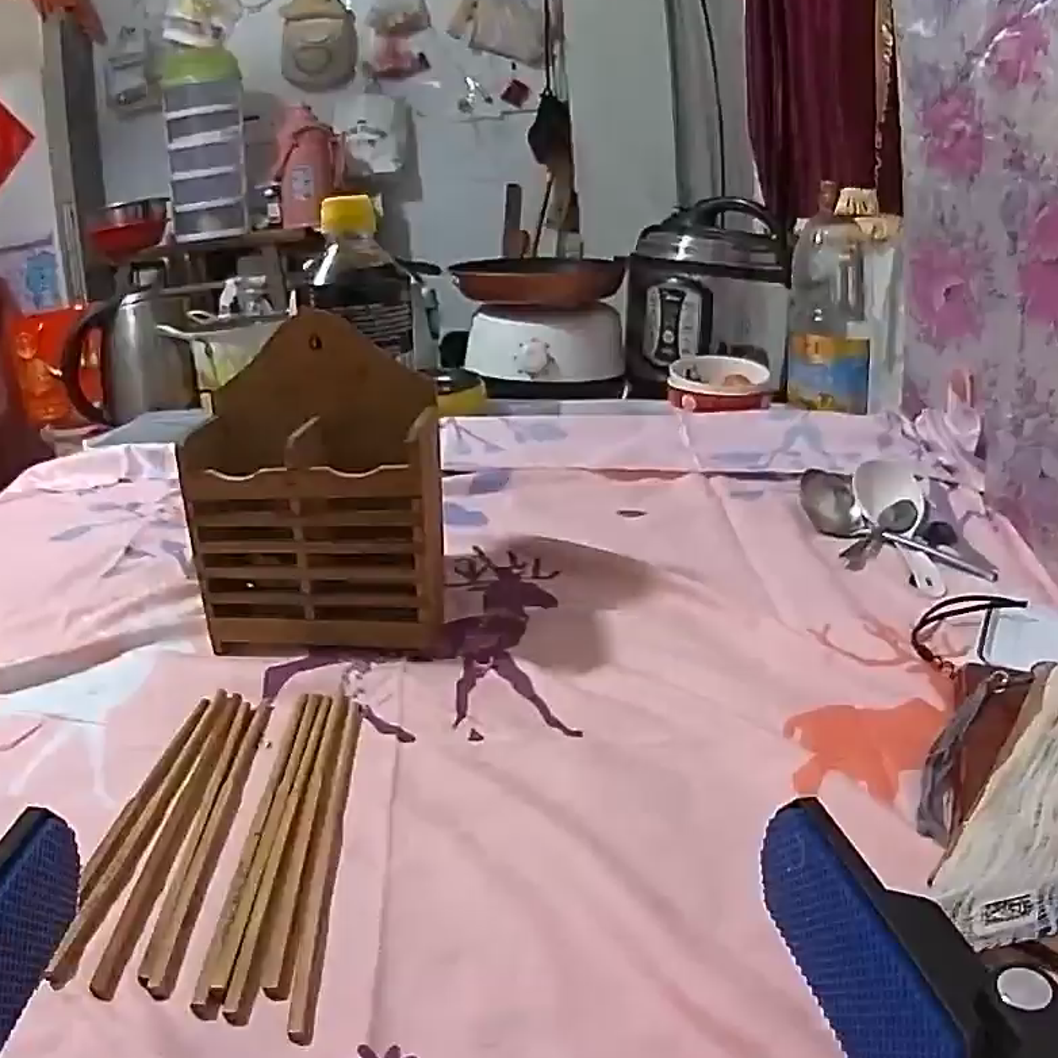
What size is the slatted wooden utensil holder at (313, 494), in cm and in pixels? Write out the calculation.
True size: about 20.3 cm
Edge pixels: (307, 311), (313, 647)
Size in the image = sqrt((313 - 307)^2 + (647 - 311)^2) = 336 px
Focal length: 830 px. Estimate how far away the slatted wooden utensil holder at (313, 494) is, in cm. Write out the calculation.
Depth = focal length * true size / size in the image = 830 * 20.3 / 336 = 50.1 cm
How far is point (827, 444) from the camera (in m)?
0.757
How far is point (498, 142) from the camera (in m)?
2.389
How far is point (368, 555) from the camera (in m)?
0.474
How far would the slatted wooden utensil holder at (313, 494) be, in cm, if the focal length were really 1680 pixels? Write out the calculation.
Depth = focal length * true size / size in the image = 1680 * 20.3 / 336 = 101.5 cm
